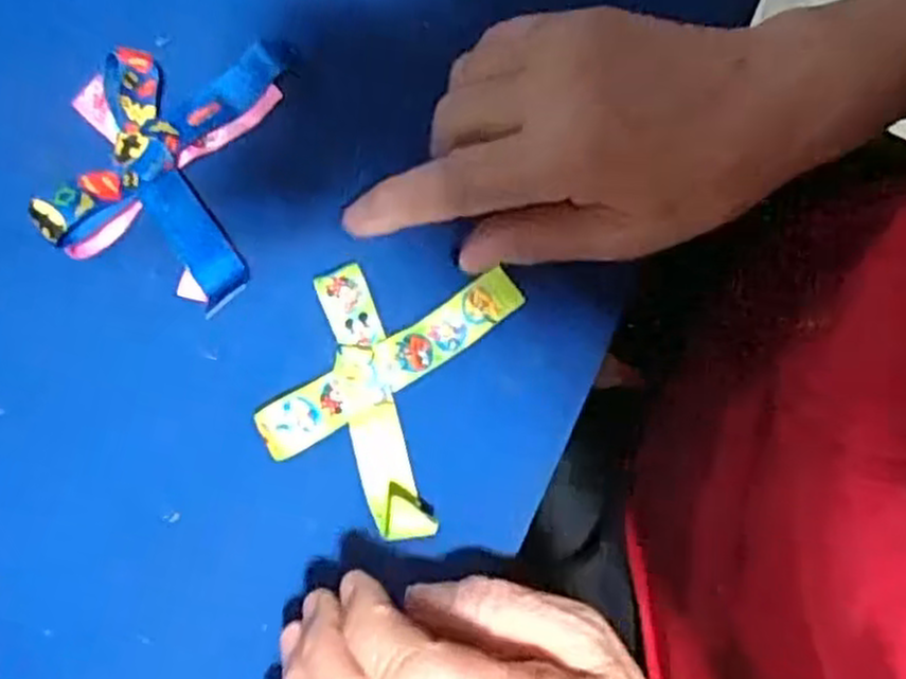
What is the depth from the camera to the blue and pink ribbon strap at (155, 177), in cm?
35.2
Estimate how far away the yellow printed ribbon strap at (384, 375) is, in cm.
33.6
